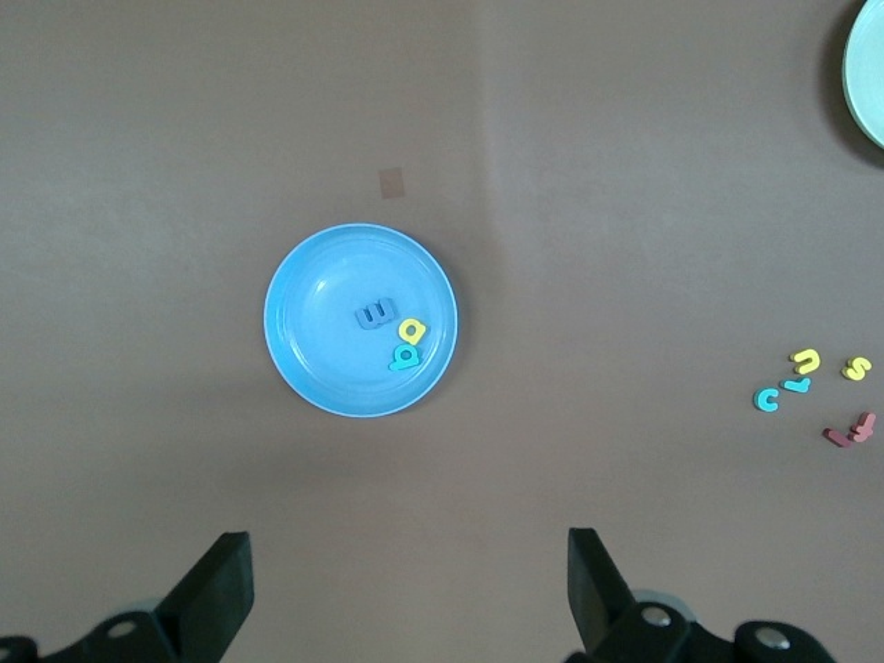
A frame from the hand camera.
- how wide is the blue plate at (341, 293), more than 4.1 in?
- yes
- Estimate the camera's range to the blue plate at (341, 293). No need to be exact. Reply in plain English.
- The camera depth at the blue plate at (341, 293) is 22 in.
